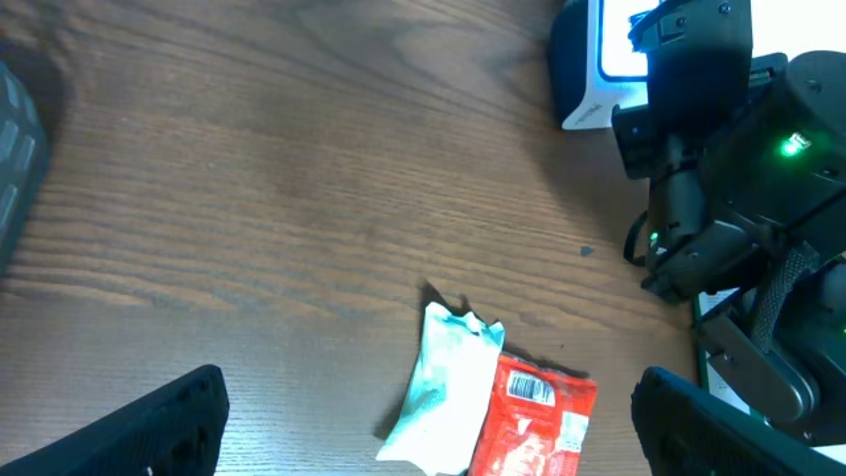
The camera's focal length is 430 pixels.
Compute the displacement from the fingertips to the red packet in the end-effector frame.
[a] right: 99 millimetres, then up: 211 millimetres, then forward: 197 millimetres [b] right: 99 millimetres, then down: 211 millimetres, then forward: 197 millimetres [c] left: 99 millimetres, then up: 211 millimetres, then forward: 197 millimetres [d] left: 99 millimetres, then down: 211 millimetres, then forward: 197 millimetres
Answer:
b
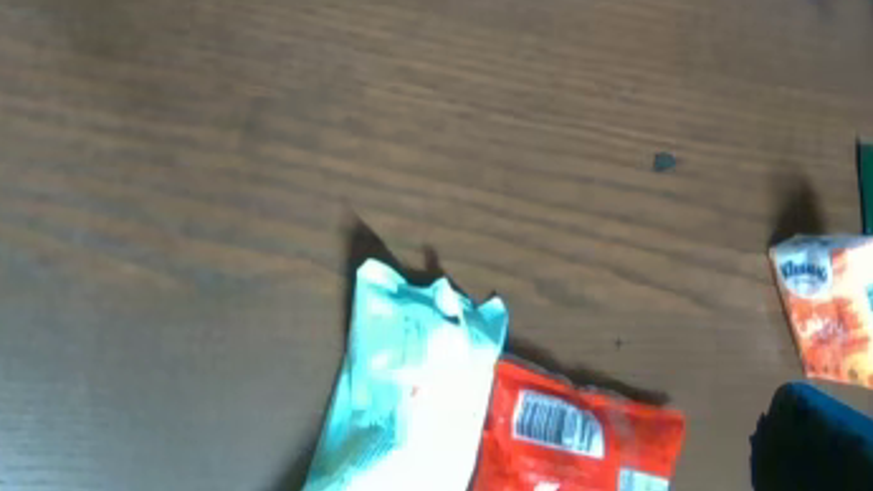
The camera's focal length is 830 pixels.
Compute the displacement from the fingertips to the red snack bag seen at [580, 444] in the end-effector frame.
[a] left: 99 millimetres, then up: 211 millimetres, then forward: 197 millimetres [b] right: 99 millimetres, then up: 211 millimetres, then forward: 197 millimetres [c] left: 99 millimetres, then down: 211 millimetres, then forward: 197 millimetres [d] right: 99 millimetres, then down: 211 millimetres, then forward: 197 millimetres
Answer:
d
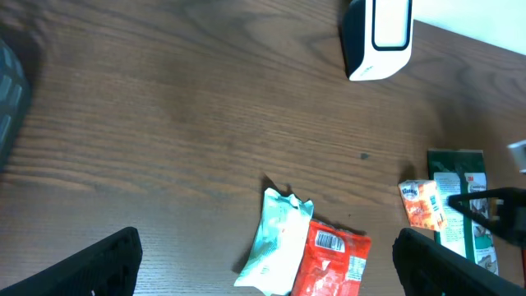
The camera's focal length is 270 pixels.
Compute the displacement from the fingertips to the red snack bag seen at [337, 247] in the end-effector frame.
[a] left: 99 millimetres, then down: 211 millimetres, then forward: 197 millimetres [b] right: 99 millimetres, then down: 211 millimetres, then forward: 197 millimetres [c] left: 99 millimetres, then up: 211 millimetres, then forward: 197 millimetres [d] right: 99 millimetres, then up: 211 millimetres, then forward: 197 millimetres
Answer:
b
